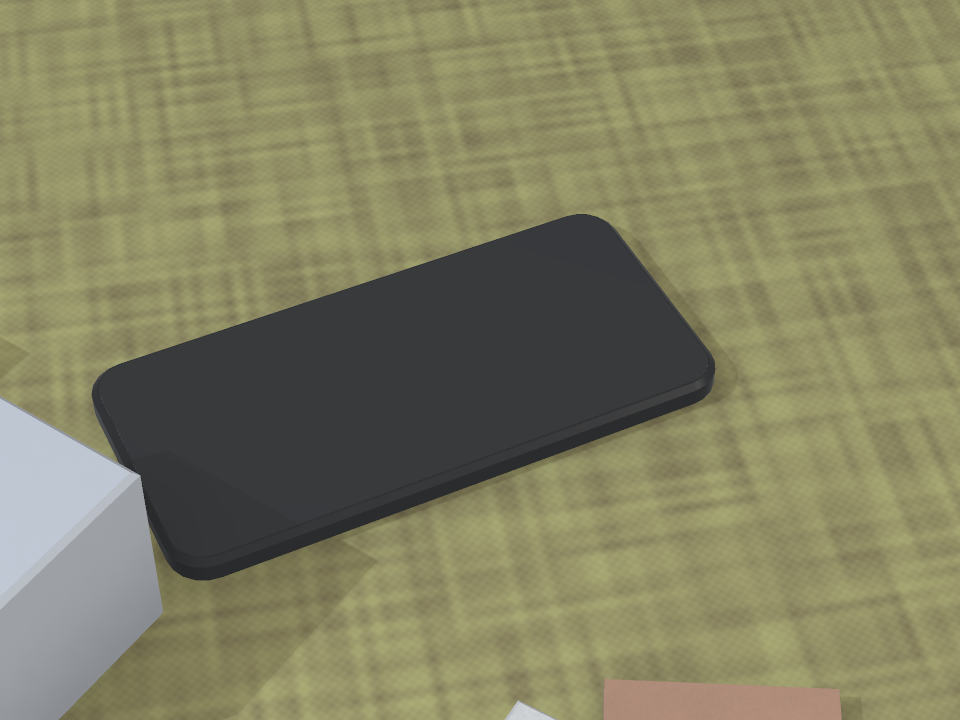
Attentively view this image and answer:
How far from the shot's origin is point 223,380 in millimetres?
553

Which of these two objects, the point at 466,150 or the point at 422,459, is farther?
the point at 466,150

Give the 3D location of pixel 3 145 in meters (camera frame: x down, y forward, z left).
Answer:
(-0.062, 0.628, 0.138)

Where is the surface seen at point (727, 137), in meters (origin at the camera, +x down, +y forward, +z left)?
(-0.065, 0.632, -0.072)

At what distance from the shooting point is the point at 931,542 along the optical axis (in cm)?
52.9

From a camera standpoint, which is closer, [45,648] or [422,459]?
[45,648]

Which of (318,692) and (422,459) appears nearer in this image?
(318,692)

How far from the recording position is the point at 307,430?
54.2 cm

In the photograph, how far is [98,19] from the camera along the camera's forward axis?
2.196 feet

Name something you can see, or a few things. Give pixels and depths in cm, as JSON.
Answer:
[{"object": "phone", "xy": [396, 393], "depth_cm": 55.1}]

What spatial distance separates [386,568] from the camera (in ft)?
1.714

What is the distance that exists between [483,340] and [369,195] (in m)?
0.073

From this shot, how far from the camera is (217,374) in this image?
0.555 m

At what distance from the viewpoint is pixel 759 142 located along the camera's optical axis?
2.070 feet

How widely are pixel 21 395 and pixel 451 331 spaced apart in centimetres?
11.3

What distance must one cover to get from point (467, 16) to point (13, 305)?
0.578 feet

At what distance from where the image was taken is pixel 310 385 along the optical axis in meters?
0.552

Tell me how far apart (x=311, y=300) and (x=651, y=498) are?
107 millimetres
